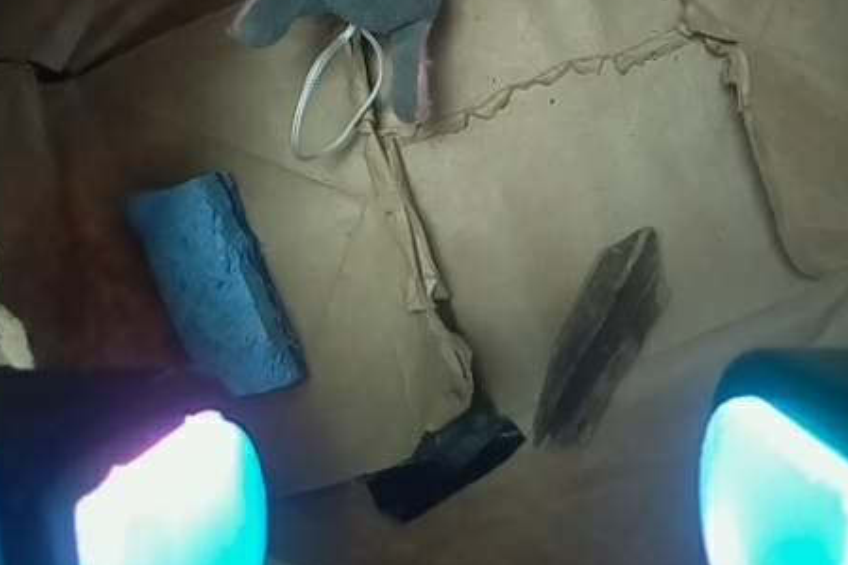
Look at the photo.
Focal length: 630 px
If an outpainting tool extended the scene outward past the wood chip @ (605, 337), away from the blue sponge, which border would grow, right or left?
right
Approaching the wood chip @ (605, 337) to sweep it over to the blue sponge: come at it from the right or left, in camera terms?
right
